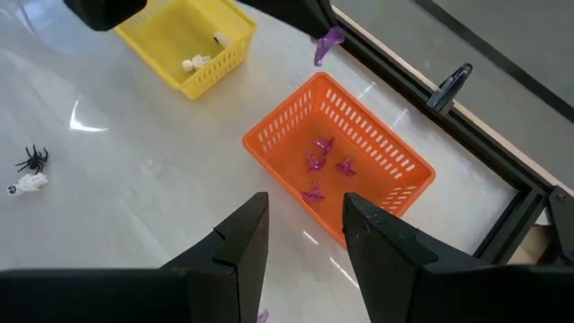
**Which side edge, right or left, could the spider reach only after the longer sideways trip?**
Right.

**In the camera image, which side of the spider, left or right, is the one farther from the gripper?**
Left.

